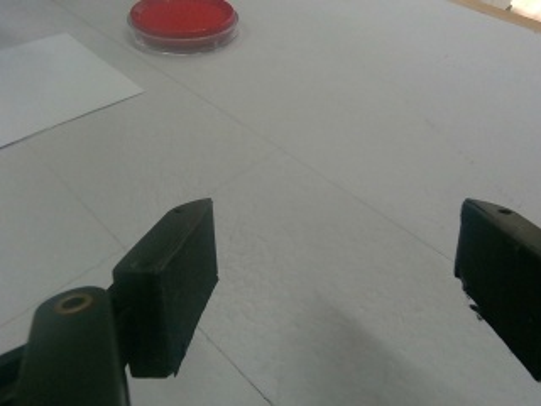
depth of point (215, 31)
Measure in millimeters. 262 mm
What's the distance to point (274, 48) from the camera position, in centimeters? 27.8 cm
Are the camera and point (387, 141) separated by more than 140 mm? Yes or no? Yes
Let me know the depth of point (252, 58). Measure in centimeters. 26.6 cm
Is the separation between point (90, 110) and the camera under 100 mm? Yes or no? No
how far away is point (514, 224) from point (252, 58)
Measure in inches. 9.0 in
